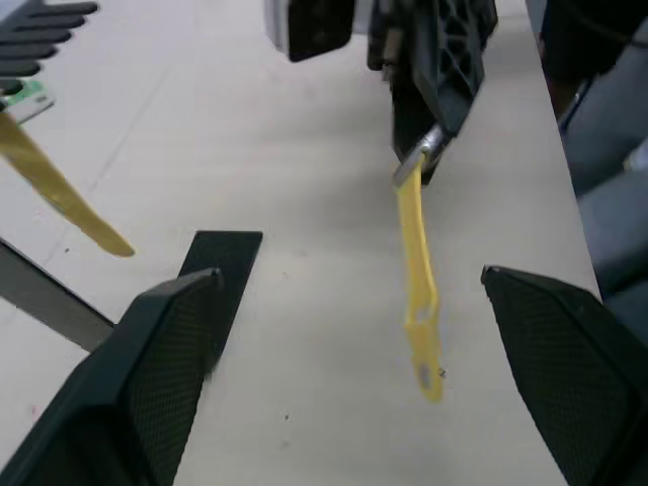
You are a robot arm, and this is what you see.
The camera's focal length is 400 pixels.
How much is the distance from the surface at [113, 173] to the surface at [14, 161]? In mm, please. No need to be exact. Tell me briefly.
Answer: Roughly 271 millimeters in a straight line.
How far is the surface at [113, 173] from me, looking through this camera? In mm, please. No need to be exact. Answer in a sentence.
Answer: It's 401 millimeters away.
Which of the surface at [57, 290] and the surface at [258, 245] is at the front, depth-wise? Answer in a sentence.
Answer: The surface at [57, 290] is closer to the camera.
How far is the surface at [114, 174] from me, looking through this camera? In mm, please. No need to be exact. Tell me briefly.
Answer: Approximately 399 millimeters.
